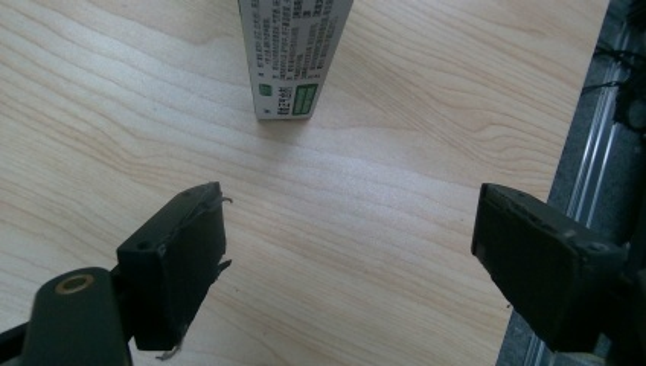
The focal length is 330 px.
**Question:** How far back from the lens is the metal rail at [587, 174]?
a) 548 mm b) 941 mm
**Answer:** b) 941 mm

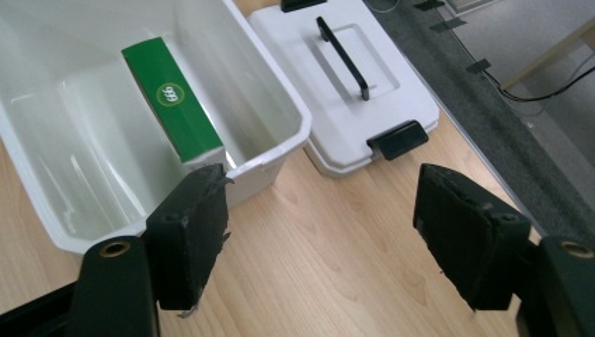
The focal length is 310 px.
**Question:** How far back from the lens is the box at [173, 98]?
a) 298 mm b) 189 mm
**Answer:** b) 189 mm

